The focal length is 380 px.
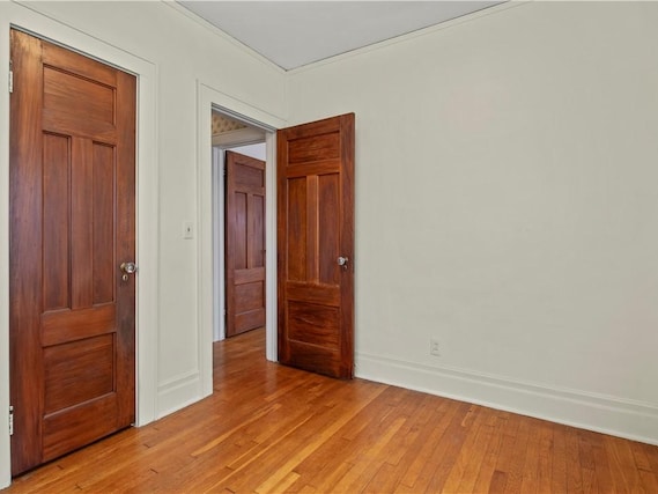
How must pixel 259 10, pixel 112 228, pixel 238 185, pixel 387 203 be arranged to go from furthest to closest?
pixel 238 185 > pixel 387 203 > pixel 259 10 > pixel 112 228

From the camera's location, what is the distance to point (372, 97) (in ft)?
10.4

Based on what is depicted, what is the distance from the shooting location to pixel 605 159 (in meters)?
2.38

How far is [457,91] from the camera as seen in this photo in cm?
283

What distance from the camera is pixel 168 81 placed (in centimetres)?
249

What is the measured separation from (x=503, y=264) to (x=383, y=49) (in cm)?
193

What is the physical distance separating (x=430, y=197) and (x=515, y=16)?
1308 mm

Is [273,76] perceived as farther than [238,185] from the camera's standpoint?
No

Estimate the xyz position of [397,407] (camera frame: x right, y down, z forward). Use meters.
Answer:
(0.47, 1.11, 2.66)

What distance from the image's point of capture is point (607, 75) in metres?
2.38

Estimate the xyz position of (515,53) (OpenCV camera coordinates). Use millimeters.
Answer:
(1256, -1307, 2635)

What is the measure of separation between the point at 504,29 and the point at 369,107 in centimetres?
107

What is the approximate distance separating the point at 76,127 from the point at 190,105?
0.83m

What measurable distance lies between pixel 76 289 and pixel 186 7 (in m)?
1.99

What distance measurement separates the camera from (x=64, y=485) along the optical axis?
5.69ft

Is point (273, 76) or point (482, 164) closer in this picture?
point (482, 164)

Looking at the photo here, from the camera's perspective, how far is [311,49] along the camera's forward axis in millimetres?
3202

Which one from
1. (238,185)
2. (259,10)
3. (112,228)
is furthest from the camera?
(238,185)

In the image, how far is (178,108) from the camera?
2.56 meters

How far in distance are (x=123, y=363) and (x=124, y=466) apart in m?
0.58

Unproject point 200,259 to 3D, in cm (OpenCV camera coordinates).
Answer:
(-93, 9, 274)

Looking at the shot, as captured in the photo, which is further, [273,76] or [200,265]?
[273,76]

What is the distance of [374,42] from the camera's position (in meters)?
3.12
